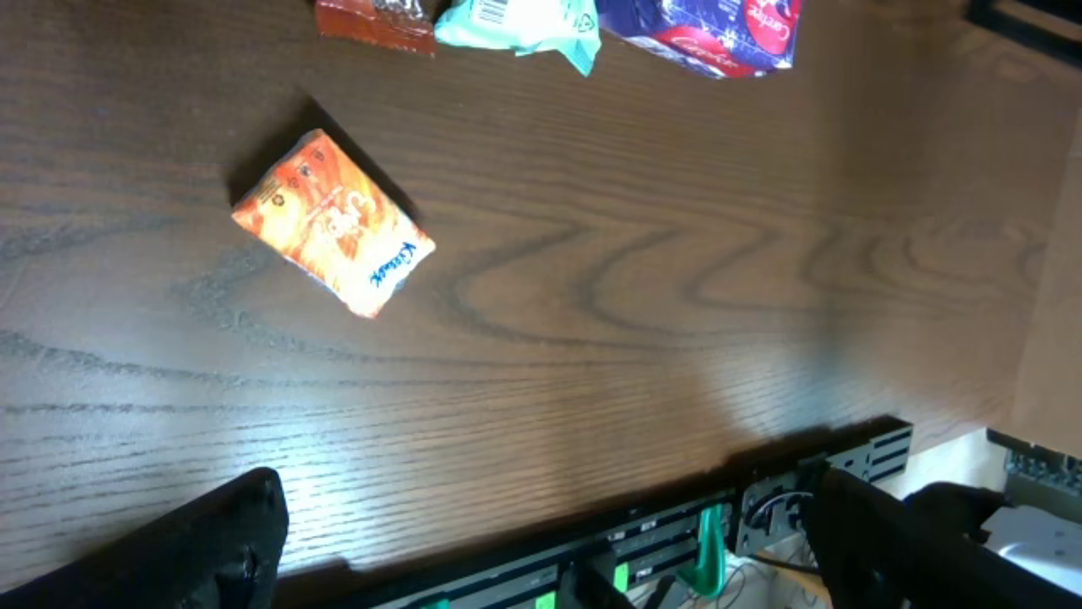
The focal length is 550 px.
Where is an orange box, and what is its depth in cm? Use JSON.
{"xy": [316, 210], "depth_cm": 23.3}
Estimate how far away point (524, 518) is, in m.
0.37
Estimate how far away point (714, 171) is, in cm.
40.3
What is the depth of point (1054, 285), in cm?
81.4
